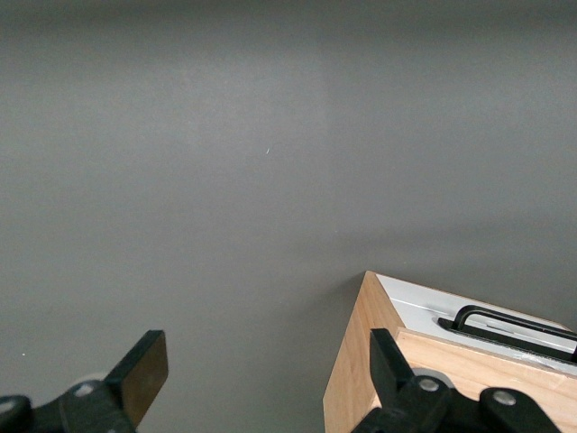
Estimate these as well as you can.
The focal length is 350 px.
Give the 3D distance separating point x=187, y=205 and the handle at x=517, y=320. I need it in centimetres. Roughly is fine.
50

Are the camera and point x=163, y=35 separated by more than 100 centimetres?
nope

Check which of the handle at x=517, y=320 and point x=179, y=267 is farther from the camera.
point x=179, y=267

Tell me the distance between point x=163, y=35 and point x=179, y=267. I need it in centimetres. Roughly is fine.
37

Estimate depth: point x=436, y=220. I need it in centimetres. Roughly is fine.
57

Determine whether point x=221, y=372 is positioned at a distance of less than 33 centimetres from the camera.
nope

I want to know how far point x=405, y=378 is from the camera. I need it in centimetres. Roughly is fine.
11

